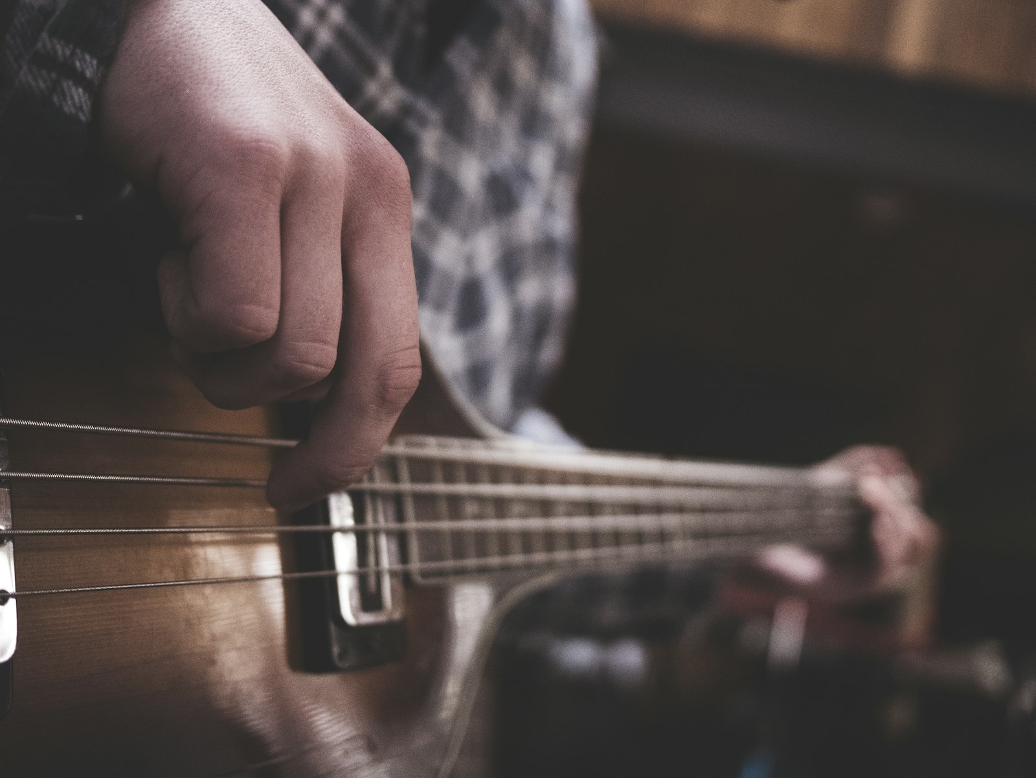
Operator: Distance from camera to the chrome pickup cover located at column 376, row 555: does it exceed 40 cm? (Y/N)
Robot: N
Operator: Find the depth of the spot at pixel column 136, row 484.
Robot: The depth is 26.0 cm.
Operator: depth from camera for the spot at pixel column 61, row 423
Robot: Approximately 24.9 cm.
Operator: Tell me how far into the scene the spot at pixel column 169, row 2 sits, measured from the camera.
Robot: Depth: 22.4 cm.
